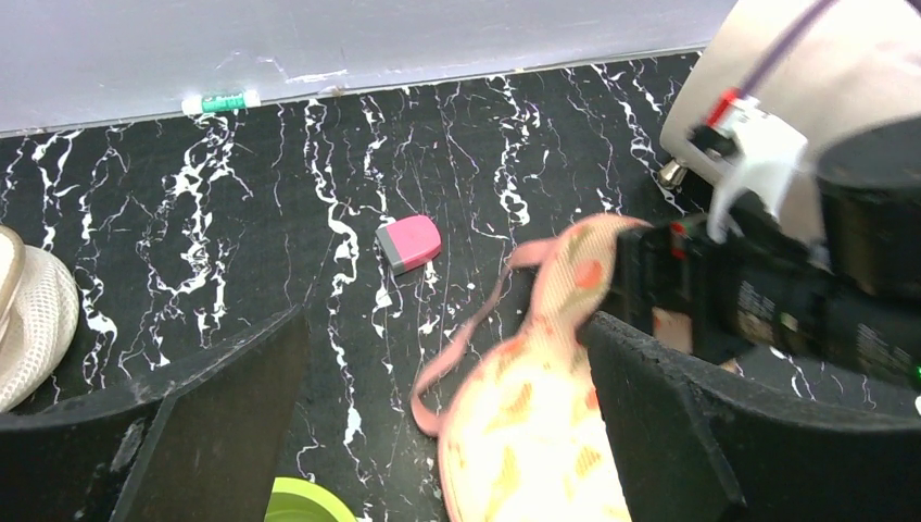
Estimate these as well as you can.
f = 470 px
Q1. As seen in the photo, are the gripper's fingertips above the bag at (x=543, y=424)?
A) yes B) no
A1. A

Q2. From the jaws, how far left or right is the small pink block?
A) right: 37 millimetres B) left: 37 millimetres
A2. B

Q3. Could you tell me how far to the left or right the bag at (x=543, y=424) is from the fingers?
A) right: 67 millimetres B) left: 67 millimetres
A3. A

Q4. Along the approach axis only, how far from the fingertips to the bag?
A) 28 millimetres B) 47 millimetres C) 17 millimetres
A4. B

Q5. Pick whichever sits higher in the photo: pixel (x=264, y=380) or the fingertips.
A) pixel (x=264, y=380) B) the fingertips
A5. B

